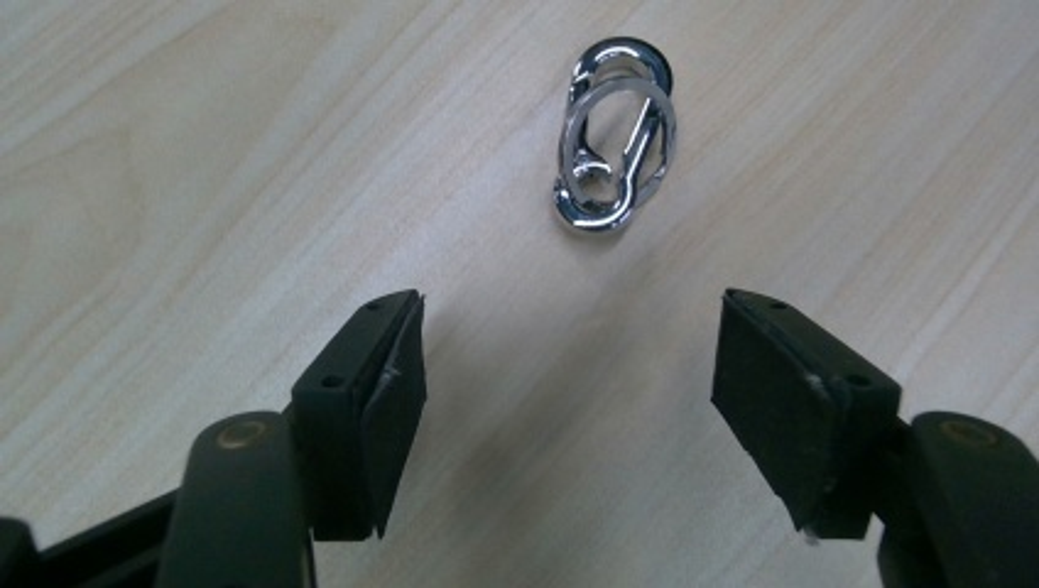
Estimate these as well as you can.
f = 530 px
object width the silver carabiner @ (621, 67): 0.026 meters.
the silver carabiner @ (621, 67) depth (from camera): 0.127 meters.
